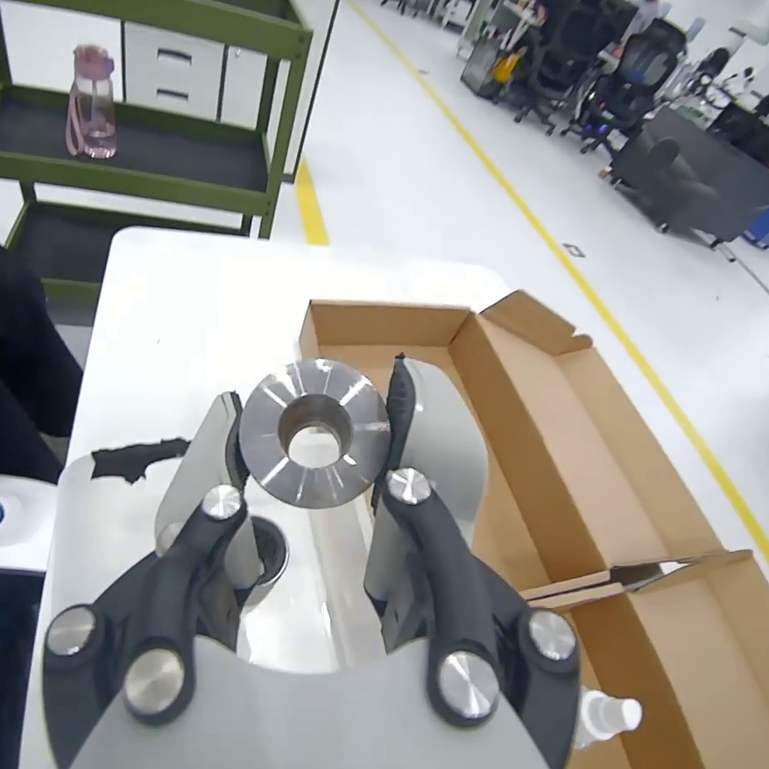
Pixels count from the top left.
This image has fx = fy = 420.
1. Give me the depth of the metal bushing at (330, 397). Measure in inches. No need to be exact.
It's roughly 5 in from the lens.
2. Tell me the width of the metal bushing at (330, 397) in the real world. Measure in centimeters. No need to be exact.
About 4 cm across.
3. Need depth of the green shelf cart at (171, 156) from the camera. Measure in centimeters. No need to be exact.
It's roughly 102 cm from the lens.
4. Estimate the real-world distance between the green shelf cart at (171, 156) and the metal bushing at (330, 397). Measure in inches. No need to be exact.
~45 in
